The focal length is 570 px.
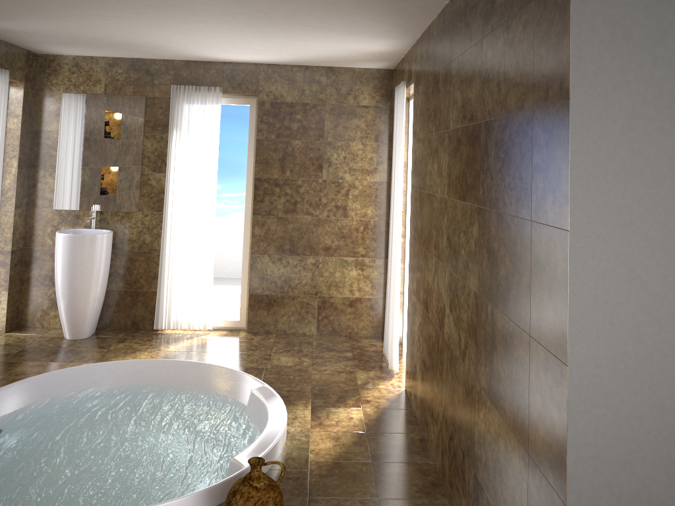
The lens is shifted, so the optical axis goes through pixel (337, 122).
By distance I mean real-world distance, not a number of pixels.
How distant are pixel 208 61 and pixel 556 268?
4.30 meters

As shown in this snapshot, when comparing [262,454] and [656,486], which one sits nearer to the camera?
[656,486]

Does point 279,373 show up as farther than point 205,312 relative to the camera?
No

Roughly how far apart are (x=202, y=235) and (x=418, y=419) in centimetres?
258

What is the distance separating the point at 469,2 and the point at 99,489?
279 cm

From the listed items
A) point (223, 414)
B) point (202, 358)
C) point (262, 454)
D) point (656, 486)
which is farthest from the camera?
point (202, 358)

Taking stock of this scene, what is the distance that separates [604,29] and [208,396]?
324 cm

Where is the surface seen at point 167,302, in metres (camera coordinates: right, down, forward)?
(-1.54, 1.63, 5.17)

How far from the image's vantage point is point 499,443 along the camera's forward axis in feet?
6.65

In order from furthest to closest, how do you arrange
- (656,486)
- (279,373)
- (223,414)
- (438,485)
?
(279,373), (223,414), (438,485), (656,486)

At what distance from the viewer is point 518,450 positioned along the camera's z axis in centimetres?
184

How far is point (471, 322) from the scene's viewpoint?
244 cm

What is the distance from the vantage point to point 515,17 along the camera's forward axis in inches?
80.1

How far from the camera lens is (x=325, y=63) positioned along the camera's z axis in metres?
5.27

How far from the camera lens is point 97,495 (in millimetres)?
2516

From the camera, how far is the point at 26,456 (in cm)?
281

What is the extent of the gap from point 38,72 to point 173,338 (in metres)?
2.73

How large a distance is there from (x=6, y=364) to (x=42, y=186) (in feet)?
5.21

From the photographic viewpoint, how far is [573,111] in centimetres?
157

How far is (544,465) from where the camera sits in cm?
164

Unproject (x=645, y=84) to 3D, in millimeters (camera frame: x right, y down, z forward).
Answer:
(854, -104, 1578)

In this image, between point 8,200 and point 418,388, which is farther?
point 8,200

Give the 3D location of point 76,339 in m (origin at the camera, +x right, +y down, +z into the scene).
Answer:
(-2.22, 1.85, 4.85)
